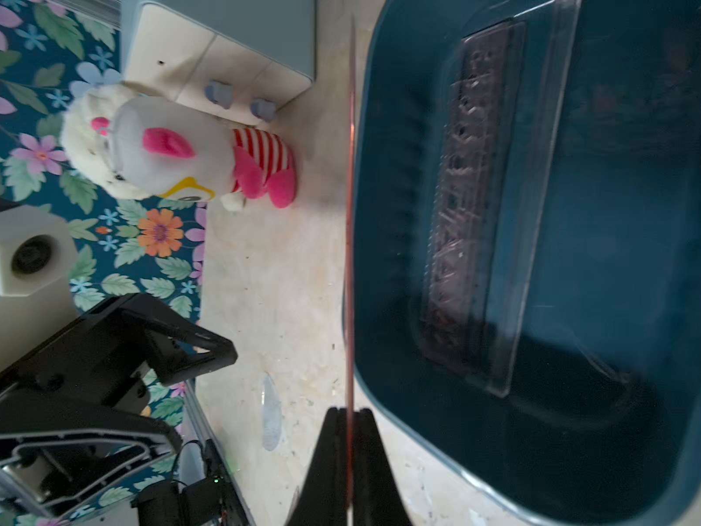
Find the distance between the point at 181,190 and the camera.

Maybe 28.5cm.

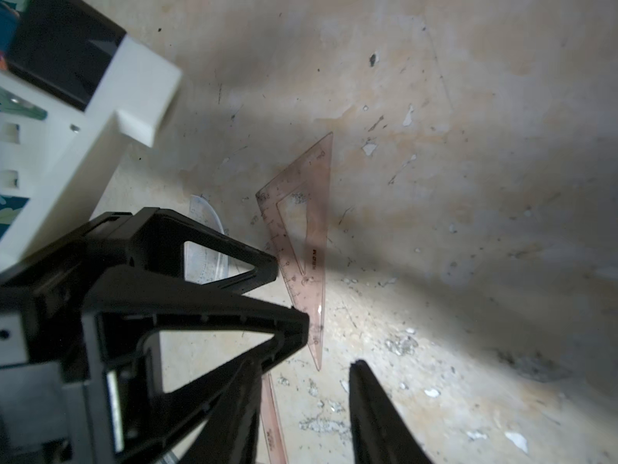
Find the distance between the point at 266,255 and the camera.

Maybe 16.3cm.

